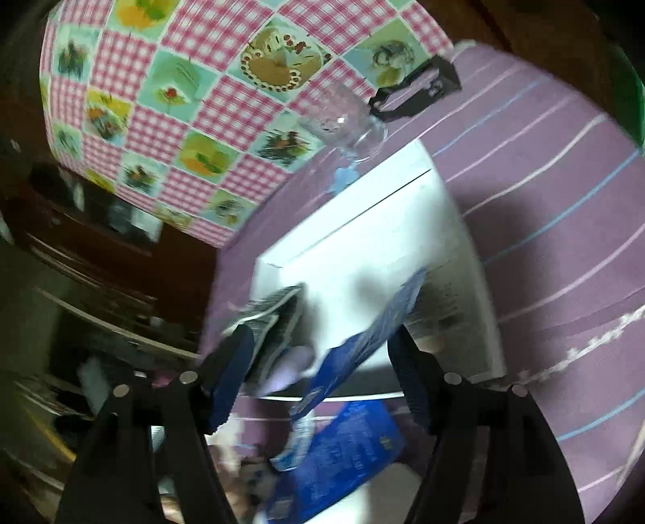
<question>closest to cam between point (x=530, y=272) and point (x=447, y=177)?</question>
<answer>point (x=530, y=272)</answer>
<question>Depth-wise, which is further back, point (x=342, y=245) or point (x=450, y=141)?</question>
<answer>point (x=342, y=245)</answer>
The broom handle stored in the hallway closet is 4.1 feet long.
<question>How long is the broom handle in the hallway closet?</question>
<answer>4.1 feet</answer>
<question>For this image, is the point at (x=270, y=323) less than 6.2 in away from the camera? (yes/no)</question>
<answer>no</answer>
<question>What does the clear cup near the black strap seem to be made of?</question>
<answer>Glass or clear plastic</answer>
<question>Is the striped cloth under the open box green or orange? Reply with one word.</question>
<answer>Purple</answer>
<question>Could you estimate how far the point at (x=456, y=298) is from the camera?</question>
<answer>5.7 in</answer>
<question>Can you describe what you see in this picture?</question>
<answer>Two black gripper fingers are near crumpled blue packaging and an open white box on a purple striped cloth, with a clear glass and a pink checked covering with food pictures beyond.</answer>
